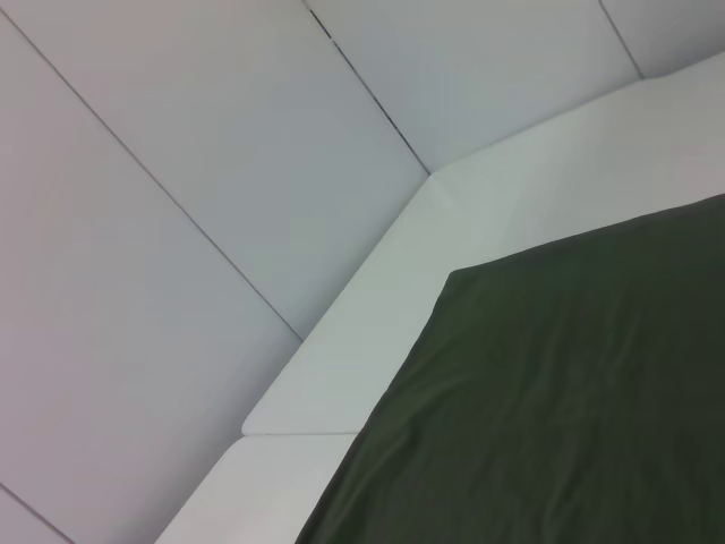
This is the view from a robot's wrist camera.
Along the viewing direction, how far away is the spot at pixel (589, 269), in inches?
25.0in
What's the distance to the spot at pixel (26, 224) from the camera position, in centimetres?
80.7cm
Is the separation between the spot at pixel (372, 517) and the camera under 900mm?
Yes
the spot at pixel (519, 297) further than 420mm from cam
Yes
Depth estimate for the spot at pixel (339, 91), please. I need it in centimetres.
107.7cm
